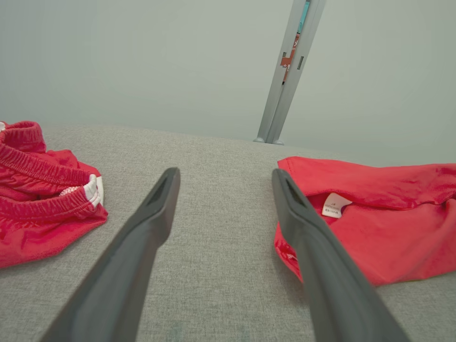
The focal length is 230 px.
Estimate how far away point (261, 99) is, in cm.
69.0
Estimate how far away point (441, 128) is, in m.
0.758
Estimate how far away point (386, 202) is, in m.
0.259
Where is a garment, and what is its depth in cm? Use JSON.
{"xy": [411, 232], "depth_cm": 23.1}
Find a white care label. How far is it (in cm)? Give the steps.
Location: (335, 202)
Opposite edges: (330, 217), (341, 196)
Size in the image = sqrt((341 - 330)**2 + (217 - 196)**2) = 24 px
Physical size ~ 2.6 cm
Distance = focal length * physical size / size in the image = 230 * 2.6 / 24 = 24.9 cm
